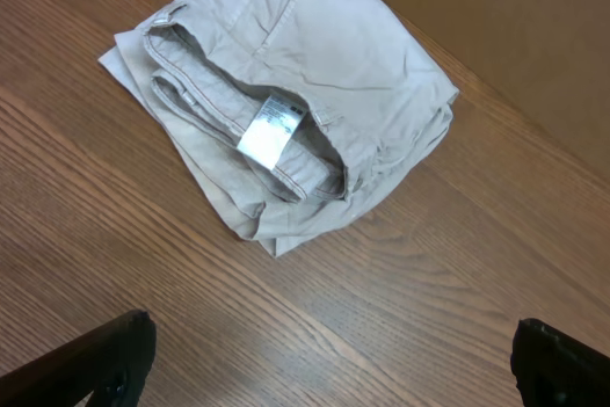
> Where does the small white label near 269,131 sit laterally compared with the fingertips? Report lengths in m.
left by 0.059 metres
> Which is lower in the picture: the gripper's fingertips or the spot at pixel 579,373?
the spot at pixel 579,373
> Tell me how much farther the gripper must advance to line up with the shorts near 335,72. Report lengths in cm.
about 31.7 centimetres
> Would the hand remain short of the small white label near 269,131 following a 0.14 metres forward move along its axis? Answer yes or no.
yes
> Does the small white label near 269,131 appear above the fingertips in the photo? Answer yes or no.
yes
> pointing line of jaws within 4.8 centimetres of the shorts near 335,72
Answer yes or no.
yes
